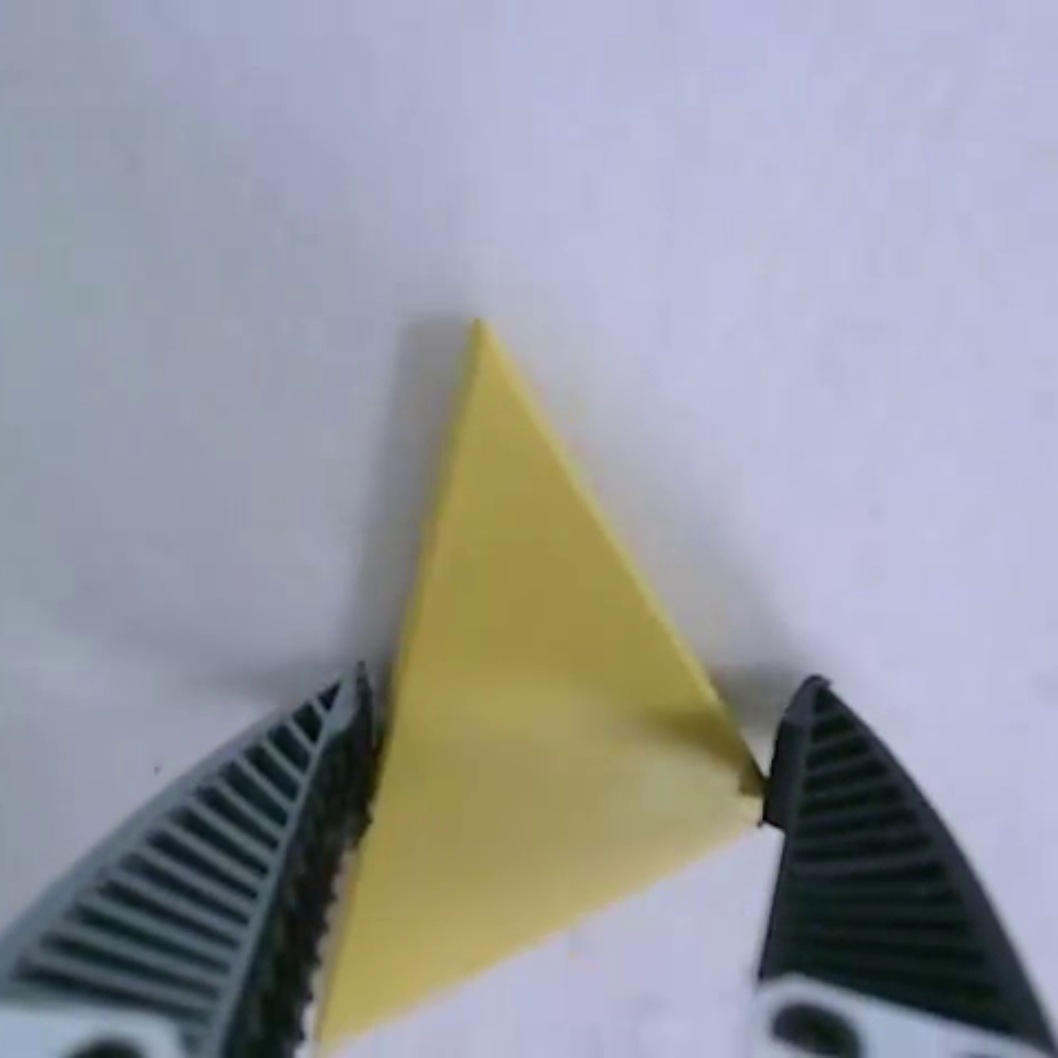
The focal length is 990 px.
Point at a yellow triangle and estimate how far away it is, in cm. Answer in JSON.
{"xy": [567, 759], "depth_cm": 11.8}
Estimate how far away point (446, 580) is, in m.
0.112
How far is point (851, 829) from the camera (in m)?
0.095
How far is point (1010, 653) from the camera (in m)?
0.119
